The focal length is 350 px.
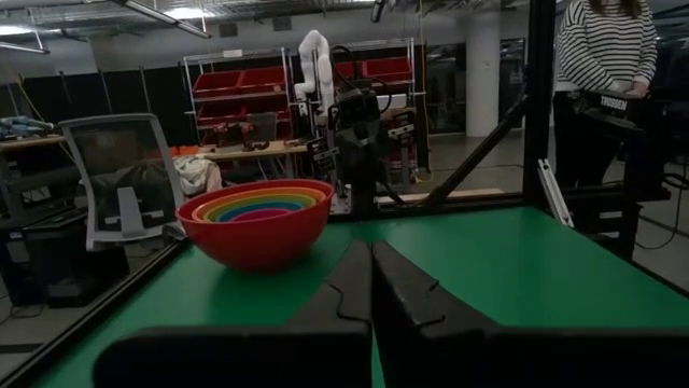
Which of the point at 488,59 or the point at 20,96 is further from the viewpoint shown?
the point at 488,59

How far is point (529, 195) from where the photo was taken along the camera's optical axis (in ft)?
2.47

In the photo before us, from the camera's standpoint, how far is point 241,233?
0.49 meters

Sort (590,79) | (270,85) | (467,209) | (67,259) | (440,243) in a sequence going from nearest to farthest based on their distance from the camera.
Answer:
(440,243) < (467,209) < (590,79) < (67,259) < (270,85)

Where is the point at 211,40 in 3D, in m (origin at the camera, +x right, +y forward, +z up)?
(-1.801, 4.605, 2.086)

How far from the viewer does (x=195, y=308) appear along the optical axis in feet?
1.58

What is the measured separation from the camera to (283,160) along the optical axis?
10.286 ft

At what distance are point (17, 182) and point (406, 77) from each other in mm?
3722

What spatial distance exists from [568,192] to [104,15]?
18.566ft

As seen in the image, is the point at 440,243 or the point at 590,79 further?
the point at 590,79

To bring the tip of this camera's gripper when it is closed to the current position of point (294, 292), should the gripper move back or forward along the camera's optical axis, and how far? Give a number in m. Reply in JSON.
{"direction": "forward", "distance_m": 0.390}

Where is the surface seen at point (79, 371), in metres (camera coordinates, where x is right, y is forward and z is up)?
(-0.295, 0.379, -0.191)

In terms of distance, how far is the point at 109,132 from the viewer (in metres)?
1.79

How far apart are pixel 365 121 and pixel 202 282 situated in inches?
14.89

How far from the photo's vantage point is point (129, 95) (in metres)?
4.04

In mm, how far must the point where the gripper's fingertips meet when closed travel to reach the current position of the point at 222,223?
415

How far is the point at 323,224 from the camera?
0.58 meters

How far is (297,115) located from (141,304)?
3303mm

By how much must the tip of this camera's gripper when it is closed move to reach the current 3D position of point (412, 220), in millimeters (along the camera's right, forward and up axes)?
(129, 629, -30)

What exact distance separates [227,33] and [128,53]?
131.6 cm

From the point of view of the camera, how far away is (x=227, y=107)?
3.75 meters

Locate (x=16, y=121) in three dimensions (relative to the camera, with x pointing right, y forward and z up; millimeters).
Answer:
(-3053, 3191, 703)

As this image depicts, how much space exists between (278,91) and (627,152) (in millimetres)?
3379

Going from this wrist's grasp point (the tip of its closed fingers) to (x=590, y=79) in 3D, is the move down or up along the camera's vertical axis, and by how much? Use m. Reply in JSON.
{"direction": "up", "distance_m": 0.626}

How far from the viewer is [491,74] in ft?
17.30

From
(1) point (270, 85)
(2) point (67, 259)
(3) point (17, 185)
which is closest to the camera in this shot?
(2) point (67, 259)

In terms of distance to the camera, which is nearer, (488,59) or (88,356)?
(88,356)
